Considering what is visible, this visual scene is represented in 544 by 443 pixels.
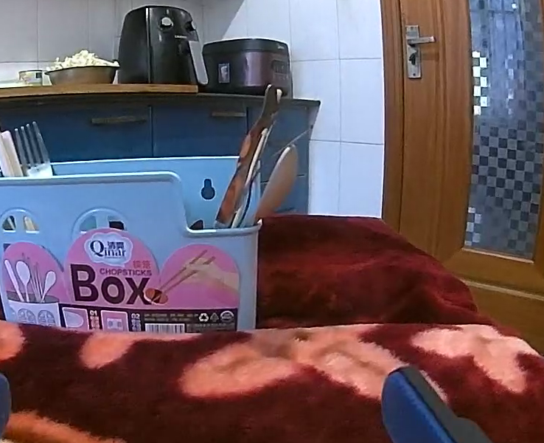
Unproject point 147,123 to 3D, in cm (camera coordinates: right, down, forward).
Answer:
(-28.0, -22.7, 99.5)

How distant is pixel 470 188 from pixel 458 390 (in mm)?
1318

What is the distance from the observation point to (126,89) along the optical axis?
35.80 inches

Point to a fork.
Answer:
(32, 151)

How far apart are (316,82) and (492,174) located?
27.60 inches

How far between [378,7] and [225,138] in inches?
29.39

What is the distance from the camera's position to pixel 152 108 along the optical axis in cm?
99.9

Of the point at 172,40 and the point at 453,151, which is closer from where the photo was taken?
the point at 172,40

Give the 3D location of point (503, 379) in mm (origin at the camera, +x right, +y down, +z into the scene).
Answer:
(136, 86, 225)

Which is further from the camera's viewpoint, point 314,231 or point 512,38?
point 512,38

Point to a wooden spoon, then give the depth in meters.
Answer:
[281, 183], 0.259 meters

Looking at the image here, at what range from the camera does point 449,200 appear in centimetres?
143.8

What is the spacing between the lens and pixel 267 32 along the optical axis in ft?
5.458

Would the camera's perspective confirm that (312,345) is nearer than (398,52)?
Yes

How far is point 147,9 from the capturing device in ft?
3.955

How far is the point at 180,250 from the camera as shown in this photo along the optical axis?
10.74 inches

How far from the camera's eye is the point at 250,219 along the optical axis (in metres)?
0.278

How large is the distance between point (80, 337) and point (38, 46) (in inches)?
49.91

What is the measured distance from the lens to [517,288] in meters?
1.345
